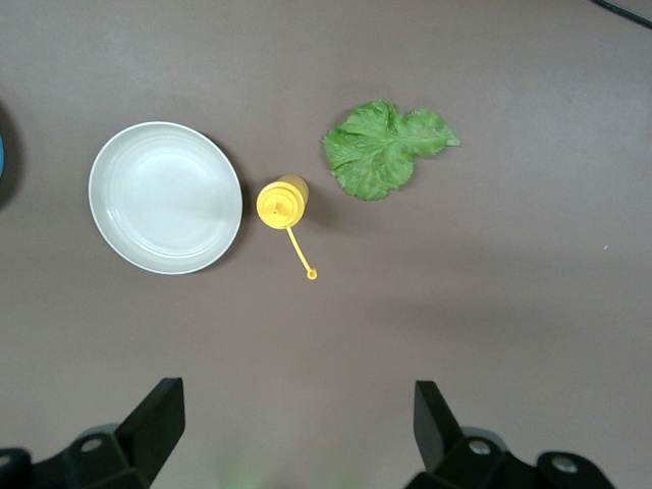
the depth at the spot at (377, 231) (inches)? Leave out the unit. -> 21.3
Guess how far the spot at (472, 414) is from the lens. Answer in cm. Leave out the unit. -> 61.2
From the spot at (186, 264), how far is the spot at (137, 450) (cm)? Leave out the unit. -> 44.3
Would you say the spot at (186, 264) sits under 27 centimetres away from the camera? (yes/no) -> no
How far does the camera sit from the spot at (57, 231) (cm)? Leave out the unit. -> 54.1
